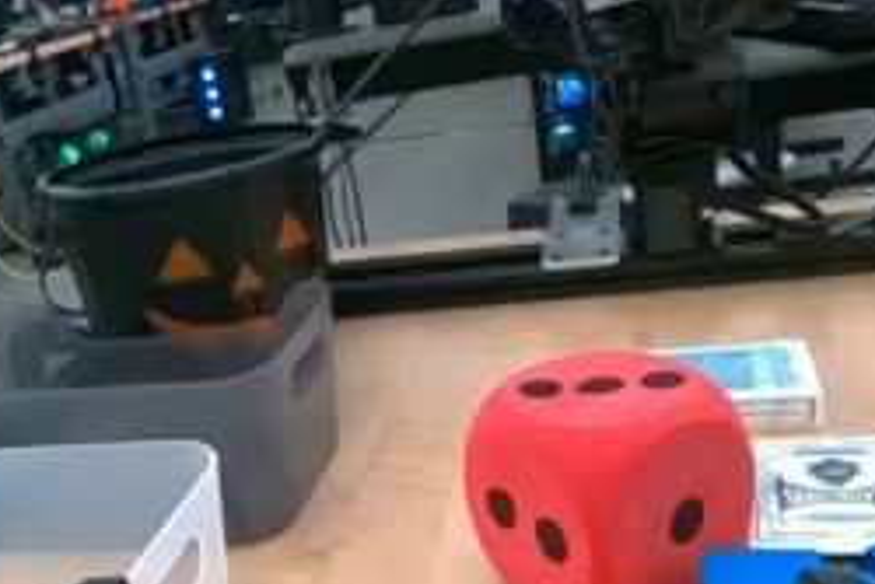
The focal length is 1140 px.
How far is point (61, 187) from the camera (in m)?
0.604
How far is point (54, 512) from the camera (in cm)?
45.1
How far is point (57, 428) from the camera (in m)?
0.509
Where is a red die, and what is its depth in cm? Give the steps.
Pixel: (607, 449)
Edges: (477, 523), (746, 444)
Size in pixels = sqrt((746 - 477)^2 + (523 - 444)^2) = 280 px
True size: about 9.8 cm
Distance from the camera = focal length * true size / size in pixels = 1140 * 9.8 / 280 = 39.9 cm
